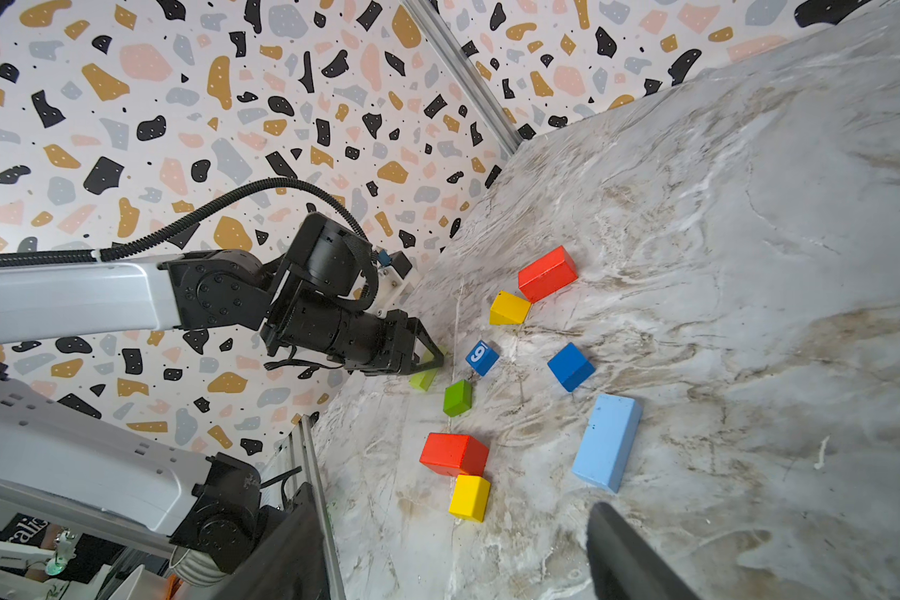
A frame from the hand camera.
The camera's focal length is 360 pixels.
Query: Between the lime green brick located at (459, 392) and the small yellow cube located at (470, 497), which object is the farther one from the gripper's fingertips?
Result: the lime green brick
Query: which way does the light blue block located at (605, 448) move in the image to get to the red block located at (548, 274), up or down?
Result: up
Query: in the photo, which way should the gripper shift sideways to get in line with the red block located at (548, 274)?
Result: right
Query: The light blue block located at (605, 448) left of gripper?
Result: no
